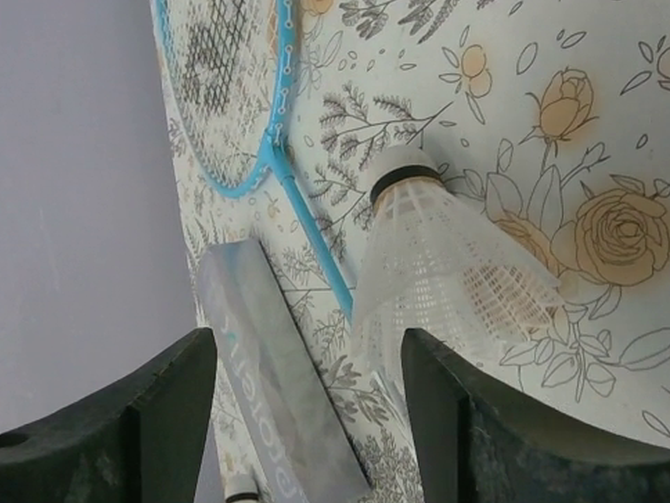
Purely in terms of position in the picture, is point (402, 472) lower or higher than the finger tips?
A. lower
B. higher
A
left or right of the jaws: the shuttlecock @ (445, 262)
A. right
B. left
A
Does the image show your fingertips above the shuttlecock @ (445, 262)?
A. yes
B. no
B
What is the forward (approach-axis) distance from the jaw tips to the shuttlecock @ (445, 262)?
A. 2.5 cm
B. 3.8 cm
A
